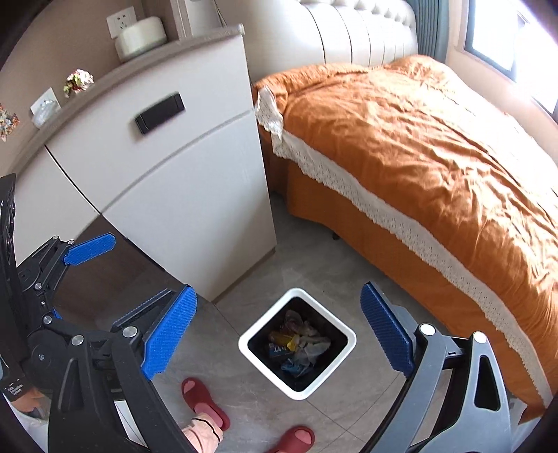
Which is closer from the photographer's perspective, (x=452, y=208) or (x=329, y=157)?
(x=452, y=208)

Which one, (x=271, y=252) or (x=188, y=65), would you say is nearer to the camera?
(x=188, y=65)

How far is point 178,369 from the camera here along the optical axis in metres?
0.63

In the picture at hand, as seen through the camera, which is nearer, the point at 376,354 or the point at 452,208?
the point at 452,208

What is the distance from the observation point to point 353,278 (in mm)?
788

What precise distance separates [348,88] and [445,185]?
473 millimetres

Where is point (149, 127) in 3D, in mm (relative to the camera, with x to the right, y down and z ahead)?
(-181, -143, 236)

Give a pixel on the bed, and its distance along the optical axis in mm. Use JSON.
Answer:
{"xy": [436, 146], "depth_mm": 429}

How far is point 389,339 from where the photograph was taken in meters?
0.07

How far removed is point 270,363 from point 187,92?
0.72 m

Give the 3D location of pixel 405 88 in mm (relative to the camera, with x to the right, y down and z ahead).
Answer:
(536, -595, 641)

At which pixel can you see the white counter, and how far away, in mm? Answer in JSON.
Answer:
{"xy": [181, 181], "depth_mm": 344}

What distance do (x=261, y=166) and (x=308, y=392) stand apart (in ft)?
1.70

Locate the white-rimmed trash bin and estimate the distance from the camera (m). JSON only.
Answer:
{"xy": [349, 336], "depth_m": 0.420}

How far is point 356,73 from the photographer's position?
0.65m

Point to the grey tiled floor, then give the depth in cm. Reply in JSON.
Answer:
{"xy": [244, 321], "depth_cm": 73.2}

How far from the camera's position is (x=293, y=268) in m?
0.83

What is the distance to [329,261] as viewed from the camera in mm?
838

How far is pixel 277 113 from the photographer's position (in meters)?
0.53

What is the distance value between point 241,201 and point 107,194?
31.1 cm

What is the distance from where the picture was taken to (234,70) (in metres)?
0.27
